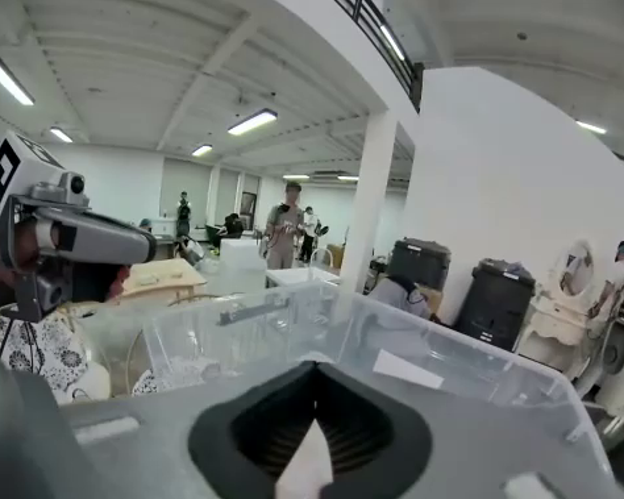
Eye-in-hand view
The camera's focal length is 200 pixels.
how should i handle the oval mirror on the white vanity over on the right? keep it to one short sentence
hold it steady by its frame and avoid pressing on or knocking the glass.
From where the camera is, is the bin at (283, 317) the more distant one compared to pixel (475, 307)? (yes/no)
no
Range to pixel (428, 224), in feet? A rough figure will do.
about 8 feet
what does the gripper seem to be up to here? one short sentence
it seems to be handling a small white piece at a clear plastic container.
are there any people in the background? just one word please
yes
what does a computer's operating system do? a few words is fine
manages hardware and runs programs
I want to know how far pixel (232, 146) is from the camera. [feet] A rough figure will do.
about 15 feet
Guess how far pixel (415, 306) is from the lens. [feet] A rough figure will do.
about 4 feet
